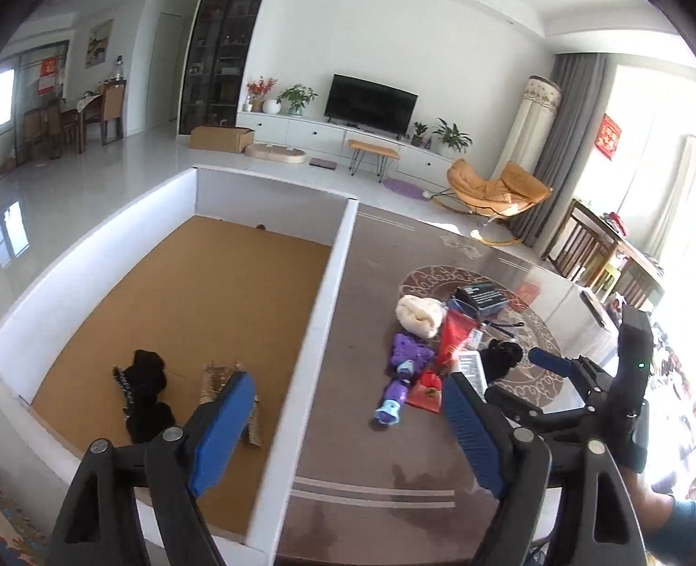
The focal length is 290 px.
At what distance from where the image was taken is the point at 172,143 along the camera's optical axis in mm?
2458

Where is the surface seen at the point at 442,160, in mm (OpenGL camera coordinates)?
(932, 1225, -2535)

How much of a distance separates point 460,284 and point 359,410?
34.7 centimetres

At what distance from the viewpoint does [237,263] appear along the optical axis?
0.408 metres

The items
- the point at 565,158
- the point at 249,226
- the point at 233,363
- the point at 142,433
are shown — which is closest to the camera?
the point at 142,433

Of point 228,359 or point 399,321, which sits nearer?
point 228,359

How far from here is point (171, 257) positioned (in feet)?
1.259

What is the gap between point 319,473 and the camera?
0.216 metres

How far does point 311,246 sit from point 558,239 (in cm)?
257.3

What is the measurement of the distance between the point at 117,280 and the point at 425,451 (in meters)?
0.447

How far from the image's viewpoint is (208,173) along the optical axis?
1.398 ft

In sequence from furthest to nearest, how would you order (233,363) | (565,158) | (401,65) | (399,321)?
(401,65) → (565,158) → (399,321) → (233,363)

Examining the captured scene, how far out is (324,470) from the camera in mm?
219

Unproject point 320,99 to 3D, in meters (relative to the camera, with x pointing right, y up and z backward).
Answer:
(-0.271, 1.888, -2.487)

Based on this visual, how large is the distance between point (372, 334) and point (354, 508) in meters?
0.219

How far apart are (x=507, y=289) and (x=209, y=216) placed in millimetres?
632

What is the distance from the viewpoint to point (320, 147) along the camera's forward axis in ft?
8.635

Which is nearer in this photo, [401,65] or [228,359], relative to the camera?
[228,359]

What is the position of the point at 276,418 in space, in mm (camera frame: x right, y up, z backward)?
(-68, -129, -245)

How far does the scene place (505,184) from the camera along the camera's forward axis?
84.58 inches

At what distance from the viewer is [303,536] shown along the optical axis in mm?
165

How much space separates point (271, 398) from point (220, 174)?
0.371 meters

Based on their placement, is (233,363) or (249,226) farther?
(249,226)
